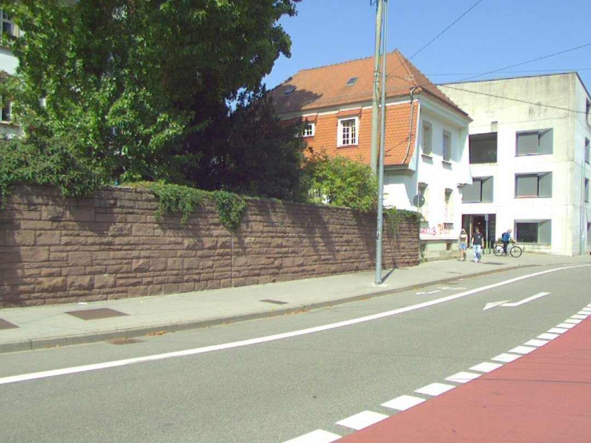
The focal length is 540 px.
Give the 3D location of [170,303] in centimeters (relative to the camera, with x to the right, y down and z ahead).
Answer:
(-261, 163, 1111)

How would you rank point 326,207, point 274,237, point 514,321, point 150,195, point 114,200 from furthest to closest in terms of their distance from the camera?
point 326,207 → point 274,237 → point 150,195 → point 114,200 → point 514,321

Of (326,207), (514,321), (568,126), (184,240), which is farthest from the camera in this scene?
(568,126)

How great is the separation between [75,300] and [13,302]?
1223 millimetres

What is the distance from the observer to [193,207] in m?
13.3

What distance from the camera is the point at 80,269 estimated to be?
1091 cm

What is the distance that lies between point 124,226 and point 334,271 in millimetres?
9140

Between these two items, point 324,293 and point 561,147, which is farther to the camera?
point 561,147

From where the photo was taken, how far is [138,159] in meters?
14.9

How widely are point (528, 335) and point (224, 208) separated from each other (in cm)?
798

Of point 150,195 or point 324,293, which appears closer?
point 150,195

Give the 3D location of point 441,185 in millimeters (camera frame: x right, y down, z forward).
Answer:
(7815, -1836, 30139)

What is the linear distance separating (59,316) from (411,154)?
64.9 ft

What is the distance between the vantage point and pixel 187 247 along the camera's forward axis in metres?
13.1

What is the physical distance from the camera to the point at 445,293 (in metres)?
14.9

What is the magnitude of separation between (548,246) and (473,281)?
28.6 m

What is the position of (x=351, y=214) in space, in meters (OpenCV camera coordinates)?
(1.99, -0.22, 19.94)

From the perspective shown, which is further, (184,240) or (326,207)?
(326,207)

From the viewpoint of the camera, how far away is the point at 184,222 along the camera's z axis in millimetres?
13019

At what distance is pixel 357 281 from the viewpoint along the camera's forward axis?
1672cm

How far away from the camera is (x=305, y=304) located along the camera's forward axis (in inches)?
477

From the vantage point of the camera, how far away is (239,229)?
14604 millimetres

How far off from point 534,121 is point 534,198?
5860mm
